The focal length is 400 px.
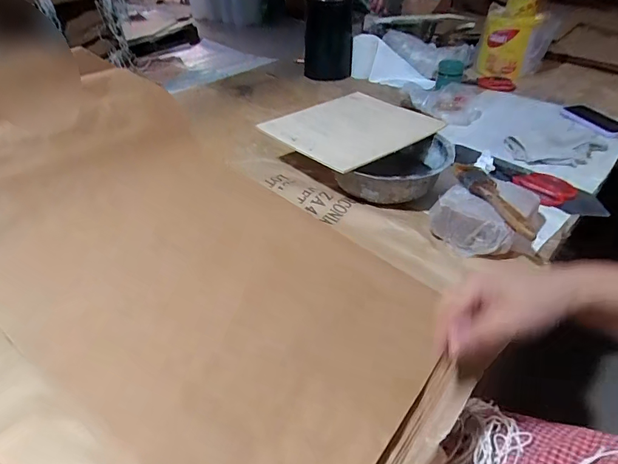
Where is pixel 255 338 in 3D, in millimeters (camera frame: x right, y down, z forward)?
(-57, 115, 436)

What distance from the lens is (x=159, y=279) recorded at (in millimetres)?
476

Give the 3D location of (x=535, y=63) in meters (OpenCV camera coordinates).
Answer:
(0.585, -0.436, 1.044)

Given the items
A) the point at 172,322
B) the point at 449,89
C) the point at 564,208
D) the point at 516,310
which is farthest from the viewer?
the point at 449,89

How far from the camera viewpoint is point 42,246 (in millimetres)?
481

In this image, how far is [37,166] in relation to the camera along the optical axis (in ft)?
1.702

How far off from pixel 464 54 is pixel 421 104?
0.774 ft

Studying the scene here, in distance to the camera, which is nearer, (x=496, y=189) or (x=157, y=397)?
(x=157, y=397)

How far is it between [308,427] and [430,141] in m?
0.544

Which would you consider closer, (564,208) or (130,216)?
(130,216)

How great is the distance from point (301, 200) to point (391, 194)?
0.516 ft

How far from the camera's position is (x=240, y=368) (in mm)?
404

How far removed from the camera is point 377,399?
15.58 inches

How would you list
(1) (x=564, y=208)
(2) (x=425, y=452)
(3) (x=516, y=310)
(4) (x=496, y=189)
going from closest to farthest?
1. (3) (x=516, y=310)
2. (2) (x=425, y=452)
3. (4) (x=496, y=189)
4. (1) (x=564, y=208)

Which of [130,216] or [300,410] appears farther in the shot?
[130,216]

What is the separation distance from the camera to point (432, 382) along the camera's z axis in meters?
0.408

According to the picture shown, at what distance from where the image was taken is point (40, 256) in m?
0.474

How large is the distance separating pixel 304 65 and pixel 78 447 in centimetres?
142.1

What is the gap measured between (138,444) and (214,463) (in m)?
0.066

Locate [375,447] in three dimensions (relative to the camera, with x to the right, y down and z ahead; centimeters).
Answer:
(5.9, 19.2, 35.8)

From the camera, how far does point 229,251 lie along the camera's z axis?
1.733ft

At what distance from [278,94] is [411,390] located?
38.83 inches

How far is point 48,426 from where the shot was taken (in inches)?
15.17
